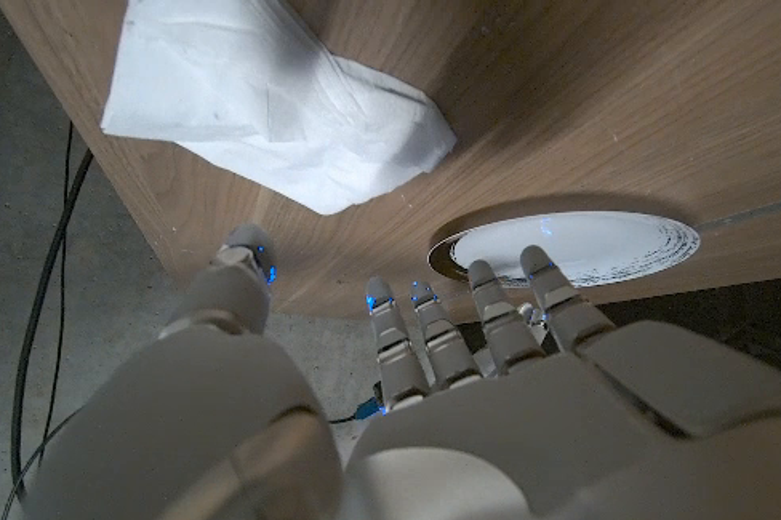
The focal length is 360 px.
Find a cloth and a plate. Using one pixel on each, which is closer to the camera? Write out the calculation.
Cloth: at (269, 98), depth ≈ 18.0 cm
Plate: at (573, 248), depth ≈ 39.5 cm
Compare the depths: 18.0 < 39.5
Closer: cloth
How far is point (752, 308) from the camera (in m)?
0.490
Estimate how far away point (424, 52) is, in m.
0.159
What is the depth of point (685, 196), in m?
0.275
